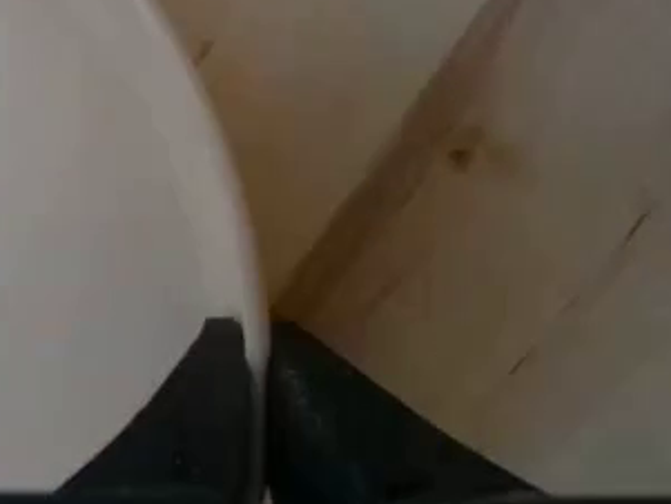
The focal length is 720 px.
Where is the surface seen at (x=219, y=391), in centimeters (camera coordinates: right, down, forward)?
(-1.3, 1.5, 7.8)

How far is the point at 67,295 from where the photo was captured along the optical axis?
0.353 feet

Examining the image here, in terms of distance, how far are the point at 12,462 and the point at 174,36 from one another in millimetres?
74

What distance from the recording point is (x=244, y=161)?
0.10 m

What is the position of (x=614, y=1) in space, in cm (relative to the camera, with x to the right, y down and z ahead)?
(3.5, -3.3, 10.1)

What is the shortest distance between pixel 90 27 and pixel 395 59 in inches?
1.72

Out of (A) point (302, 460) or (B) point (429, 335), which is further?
(B) point (429, 335)

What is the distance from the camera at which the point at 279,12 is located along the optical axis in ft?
0.33

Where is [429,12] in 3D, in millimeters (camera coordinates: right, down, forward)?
(12, -32, 100)

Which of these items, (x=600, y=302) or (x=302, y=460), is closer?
(x=302, y=460)

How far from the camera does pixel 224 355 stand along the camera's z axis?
88 mm

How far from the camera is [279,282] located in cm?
10.7

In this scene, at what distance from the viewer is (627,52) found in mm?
102

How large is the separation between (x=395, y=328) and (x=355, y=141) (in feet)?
0.09

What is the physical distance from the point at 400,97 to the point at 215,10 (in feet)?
0.09

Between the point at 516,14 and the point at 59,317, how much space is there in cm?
7.9

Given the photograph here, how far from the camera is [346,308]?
4.23 inches

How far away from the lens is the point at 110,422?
0.11m

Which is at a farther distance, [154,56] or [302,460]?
[154,56]

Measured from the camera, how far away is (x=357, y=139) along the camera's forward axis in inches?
4.06

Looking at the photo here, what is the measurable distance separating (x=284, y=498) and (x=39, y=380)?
0.05 metres
